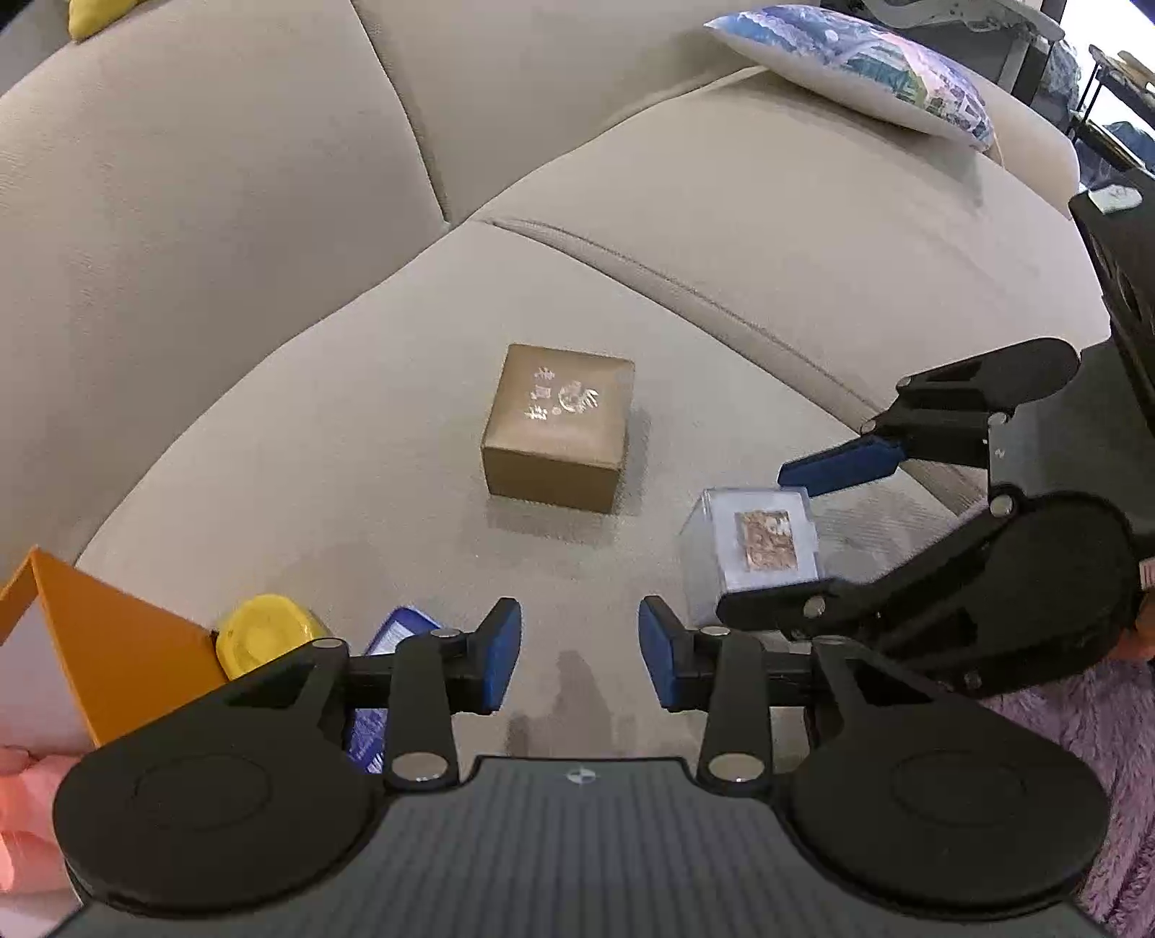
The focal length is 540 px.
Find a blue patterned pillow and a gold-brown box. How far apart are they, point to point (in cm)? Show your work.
Blue patterned pillow: pixel (860, 60), depth ~ 39.5 cm
Gold-brown box: pixel (559, 426), depth ~ 23.4 cm
Offset in the image plane ~ 54.5 cm
Depth offset = 39.5 - 23.4 = 16.1 cm
Distance = sqrt(offset in the image plane**2 + depth offset**2) = sqrt(54.5**2 + 16.1**2) = 56.8 cm
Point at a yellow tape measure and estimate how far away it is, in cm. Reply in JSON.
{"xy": [266, 639], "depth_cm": 19.3}
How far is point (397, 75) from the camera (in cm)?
35.5
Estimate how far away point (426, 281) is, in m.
0.379
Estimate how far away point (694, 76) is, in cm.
57.0
